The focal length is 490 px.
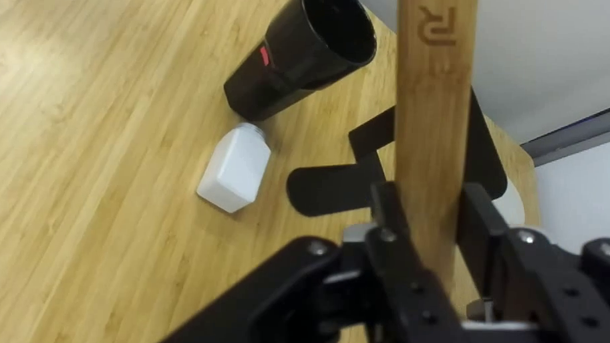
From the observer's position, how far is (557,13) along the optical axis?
0.73m

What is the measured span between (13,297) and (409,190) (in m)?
0.25

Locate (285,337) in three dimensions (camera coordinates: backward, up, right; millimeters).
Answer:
(-107, -36, -4)

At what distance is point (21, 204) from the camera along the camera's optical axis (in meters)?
0.32

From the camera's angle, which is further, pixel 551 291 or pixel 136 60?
pixel 136 60

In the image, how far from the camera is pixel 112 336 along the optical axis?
32.1 centimetres

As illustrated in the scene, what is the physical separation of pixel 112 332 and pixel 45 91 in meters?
0.17

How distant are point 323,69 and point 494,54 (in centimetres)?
55.7

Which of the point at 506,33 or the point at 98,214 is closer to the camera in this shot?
the point at 98,214

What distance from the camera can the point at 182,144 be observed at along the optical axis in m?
0.40

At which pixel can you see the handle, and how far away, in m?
(437,94), 0.147 m

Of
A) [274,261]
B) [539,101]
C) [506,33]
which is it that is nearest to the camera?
[274,261]

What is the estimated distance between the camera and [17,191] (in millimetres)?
316

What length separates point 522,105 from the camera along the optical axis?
2.928 ft

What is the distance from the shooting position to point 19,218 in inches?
12.28

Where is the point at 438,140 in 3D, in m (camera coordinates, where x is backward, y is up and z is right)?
(-0.152, 0.010, 0.042)

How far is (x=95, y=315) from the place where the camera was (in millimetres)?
319

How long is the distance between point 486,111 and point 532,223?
0.26 meters
